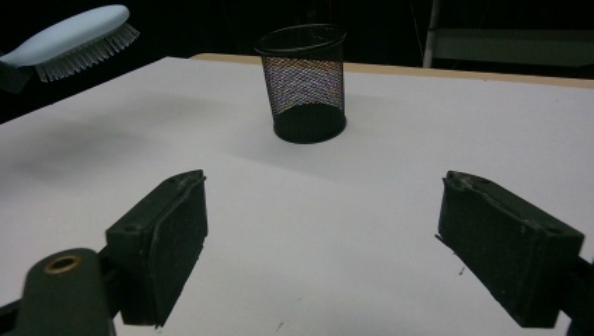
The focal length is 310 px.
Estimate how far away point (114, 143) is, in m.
0.367
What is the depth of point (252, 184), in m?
0.277
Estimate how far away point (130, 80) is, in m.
0.552
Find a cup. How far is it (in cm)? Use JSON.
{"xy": [300, 49], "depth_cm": 25.9}
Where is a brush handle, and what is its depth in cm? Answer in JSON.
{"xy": [70, 34], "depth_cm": 30.2}
